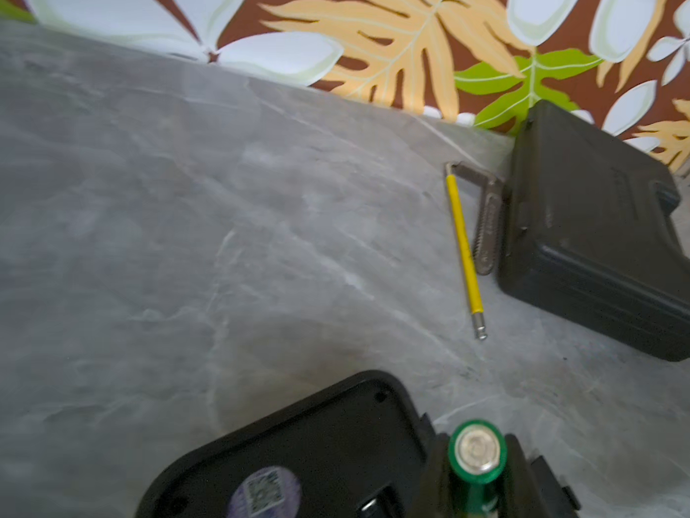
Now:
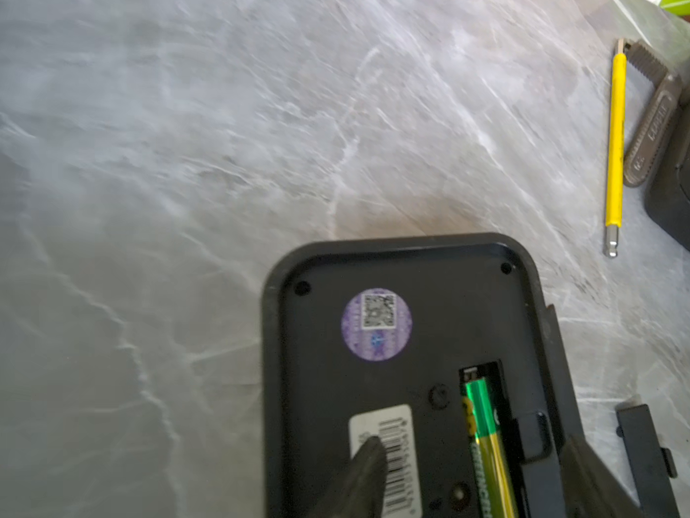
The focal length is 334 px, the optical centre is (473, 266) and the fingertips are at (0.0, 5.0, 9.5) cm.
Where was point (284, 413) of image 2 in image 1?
out of view
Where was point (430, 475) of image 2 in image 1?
out of view
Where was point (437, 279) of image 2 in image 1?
[317, 434]
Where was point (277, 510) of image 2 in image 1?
out of view
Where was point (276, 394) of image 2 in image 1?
out of view
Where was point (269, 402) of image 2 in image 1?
out of view
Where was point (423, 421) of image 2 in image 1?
out of view
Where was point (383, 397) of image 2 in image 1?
out of view
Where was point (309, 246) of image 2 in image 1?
[179, 460]
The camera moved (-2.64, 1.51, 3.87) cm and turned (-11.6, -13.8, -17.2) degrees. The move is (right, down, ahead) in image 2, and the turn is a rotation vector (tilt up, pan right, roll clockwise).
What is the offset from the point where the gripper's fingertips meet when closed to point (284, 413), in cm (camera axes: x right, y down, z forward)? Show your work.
In image 1: out of view, so can't triangulate
Depth by eye ≈ 9.9 cm
Right of the camera ≈ -5.6 cm
Down from the camera ≈ 4.1 cm
Offset = (right, down, depth) - fingertips = (-5.6, 4.1, 9.9) - (0.0, 5.0, 9.5) = (-5.6, -0.9, 0.4) cm
If I closed now, would that point be between the fingertips? no
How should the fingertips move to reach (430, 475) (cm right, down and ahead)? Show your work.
In image 1: out of view, so can't triangulate
Depth by eye ≈ 10.7 cm
Right of the camera ≈ -1.4 cm
Down from the camera ≈ 6.3 cm
Offset = (right, down, depth) - fingertips = (-1.4, 6.3, 10.7) - (0.0, 5.0, 9.5) = (-1.4, 1.3, 1.2) cm
If I closed now, would that point be between the fingertips? maybe
